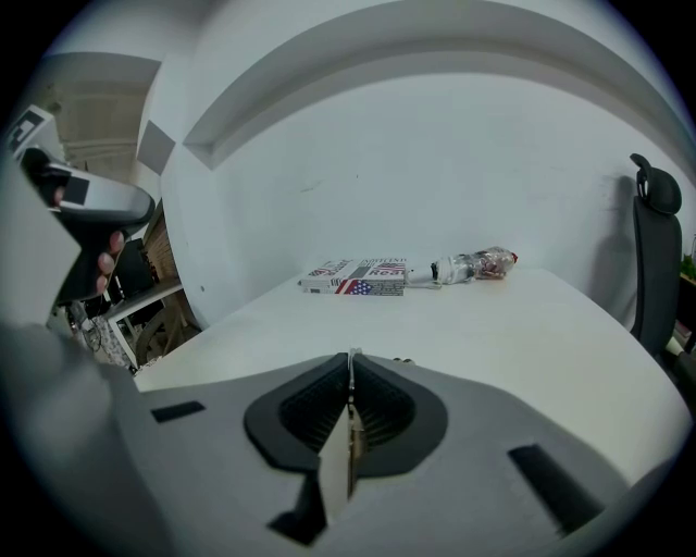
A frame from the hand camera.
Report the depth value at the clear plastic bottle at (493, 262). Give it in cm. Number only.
30.4
